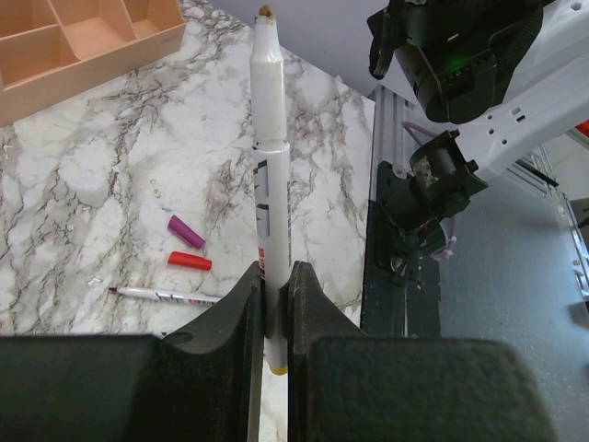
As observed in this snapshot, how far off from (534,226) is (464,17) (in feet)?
2.22

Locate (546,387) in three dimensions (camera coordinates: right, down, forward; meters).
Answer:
(0.362, 0.235, 0.521)

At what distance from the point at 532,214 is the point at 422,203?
45.2 centimetres

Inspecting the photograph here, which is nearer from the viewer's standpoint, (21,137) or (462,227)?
(21,137)

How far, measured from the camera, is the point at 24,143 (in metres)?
0.34

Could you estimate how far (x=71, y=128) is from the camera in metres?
0.37

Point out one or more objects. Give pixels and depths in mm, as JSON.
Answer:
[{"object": "table", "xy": [91, 184], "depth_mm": 348}, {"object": "pen", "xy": [270, 166], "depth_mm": 93}, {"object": "magenta cap", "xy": [186, 231], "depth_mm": 362}]

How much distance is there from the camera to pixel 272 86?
0.275ft

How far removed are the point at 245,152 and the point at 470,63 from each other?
0.29 metres

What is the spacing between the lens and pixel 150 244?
0.35 metres

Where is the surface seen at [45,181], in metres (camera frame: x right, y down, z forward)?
(-0.233, -0.040, 0.329)

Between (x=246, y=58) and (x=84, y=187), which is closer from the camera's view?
(x=84, y=187)

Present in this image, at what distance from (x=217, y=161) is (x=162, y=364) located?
414 mm

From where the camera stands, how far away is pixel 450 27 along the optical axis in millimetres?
214

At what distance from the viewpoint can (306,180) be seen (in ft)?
1.62

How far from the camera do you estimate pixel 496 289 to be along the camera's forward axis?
0.57 meters

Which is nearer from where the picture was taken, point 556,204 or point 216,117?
point 216,117

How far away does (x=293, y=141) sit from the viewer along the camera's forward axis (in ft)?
1.70
